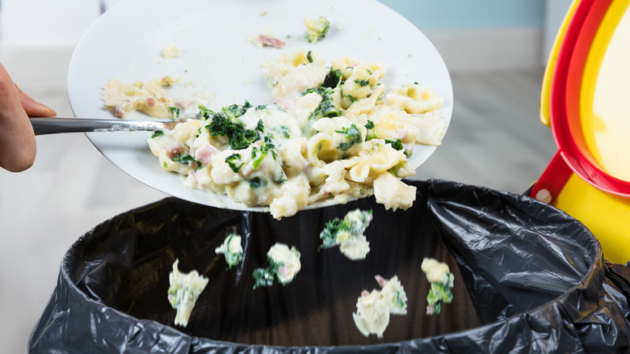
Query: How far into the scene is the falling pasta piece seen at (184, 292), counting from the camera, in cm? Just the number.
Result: 74.3
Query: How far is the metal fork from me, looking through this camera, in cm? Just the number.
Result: 60.6
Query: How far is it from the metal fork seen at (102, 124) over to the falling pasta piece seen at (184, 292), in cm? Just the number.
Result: 18.9
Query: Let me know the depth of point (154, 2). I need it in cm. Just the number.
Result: 72.3
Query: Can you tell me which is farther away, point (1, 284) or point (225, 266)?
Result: point (1, 284)
